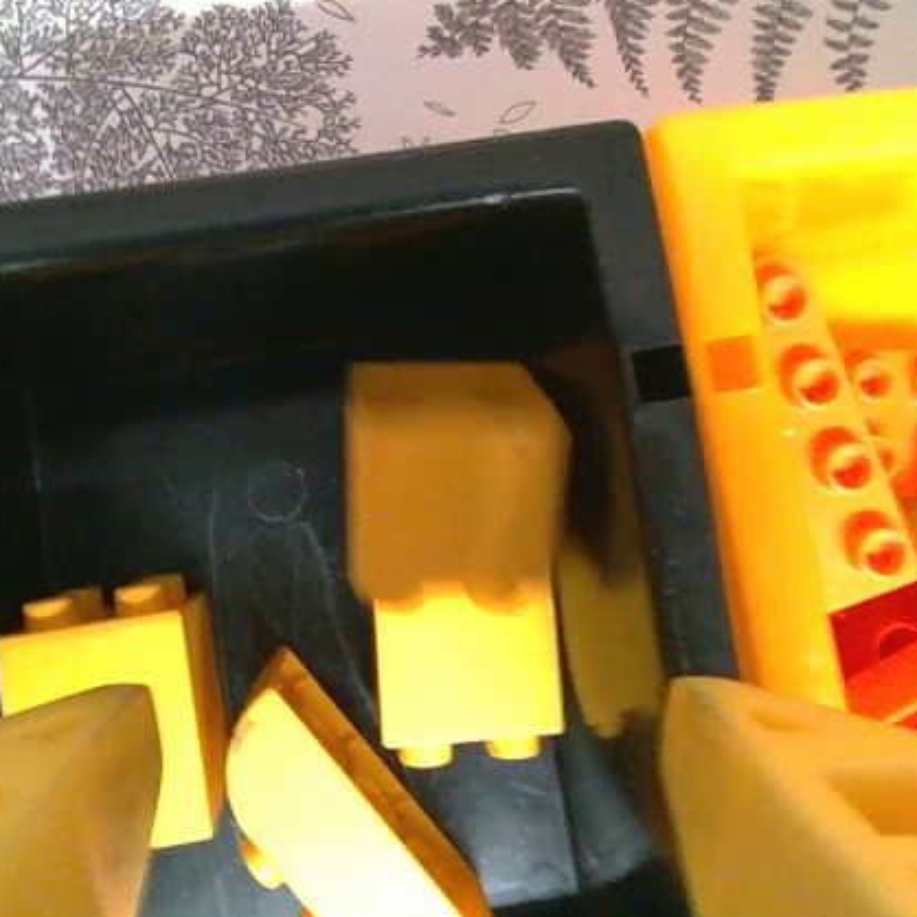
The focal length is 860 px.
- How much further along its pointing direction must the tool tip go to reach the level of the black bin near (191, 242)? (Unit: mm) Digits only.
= 38
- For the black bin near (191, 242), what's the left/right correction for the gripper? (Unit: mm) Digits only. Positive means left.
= 28
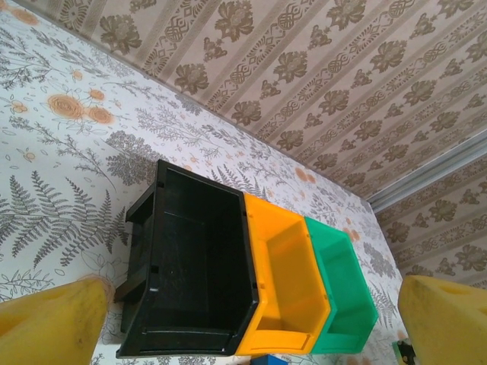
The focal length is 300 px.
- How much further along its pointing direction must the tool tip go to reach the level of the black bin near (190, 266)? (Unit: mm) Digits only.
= 211
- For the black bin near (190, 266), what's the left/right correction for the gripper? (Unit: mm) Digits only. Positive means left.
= 70
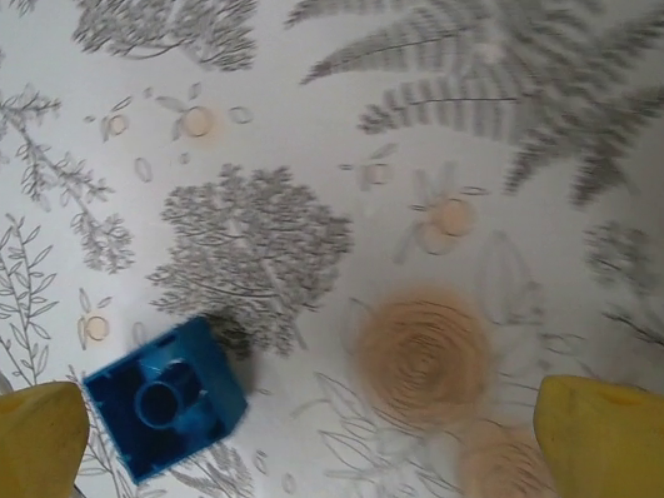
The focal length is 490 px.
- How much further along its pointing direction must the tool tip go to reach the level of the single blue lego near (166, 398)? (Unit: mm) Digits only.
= 31
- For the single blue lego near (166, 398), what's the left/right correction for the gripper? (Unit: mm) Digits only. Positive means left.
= 39
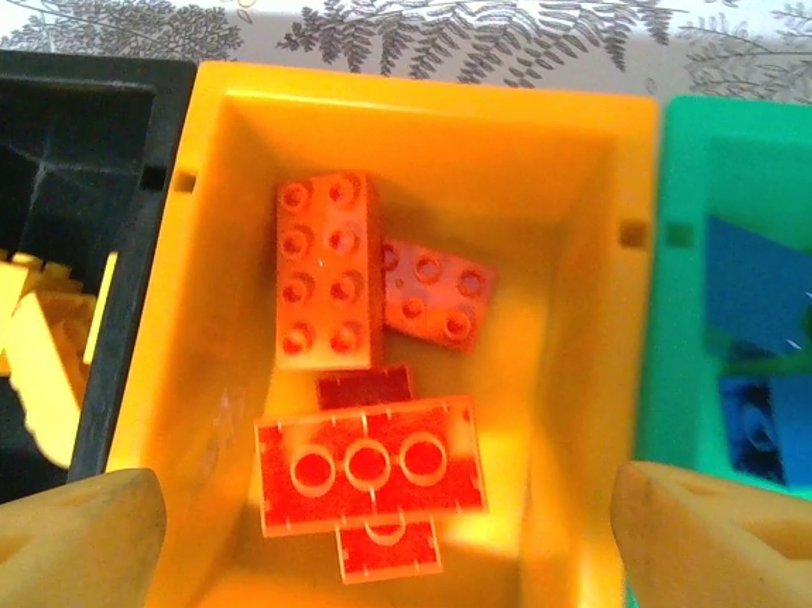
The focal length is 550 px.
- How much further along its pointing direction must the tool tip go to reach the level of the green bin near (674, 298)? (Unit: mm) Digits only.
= 39
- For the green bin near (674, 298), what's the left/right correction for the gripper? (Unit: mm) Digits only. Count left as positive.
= -64
